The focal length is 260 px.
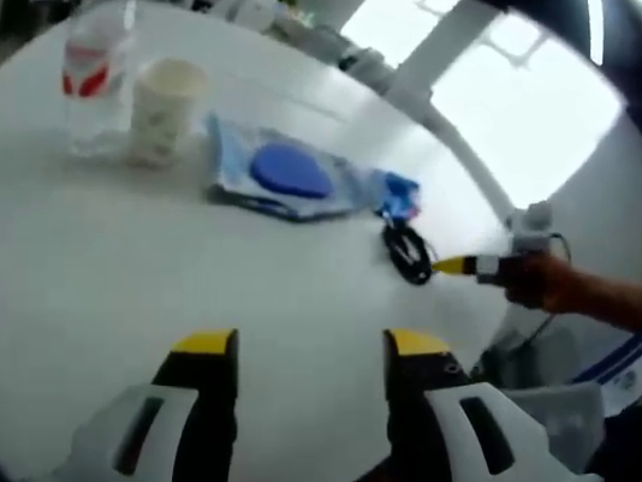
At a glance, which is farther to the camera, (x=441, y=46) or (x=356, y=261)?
(x=441, y=46)

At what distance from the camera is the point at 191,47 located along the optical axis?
35.8cm

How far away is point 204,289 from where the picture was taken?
16.4 cm

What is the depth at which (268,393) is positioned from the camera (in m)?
0.149

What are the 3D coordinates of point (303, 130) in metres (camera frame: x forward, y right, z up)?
(0.392, -0.027, 0.181)

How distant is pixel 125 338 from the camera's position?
0.112m

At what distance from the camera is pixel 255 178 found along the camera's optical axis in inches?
9.52

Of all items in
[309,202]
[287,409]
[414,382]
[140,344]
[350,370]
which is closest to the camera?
[414,382]

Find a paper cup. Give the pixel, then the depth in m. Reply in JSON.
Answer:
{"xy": [165, 111], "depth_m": 0.140}

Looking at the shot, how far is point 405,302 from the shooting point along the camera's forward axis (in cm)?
29.5

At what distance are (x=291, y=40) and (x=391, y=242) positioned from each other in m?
3.696

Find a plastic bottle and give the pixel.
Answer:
(95,76)

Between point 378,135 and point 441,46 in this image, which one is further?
point 441,46

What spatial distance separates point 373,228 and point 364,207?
0.038m

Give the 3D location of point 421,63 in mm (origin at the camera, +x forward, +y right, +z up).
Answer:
(2272, 1206, 2031)

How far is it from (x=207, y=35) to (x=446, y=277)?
770 mm

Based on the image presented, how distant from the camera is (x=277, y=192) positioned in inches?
10.02

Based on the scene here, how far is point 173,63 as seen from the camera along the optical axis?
0.503 feet

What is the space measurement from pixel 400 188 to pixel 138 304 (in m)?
0.403
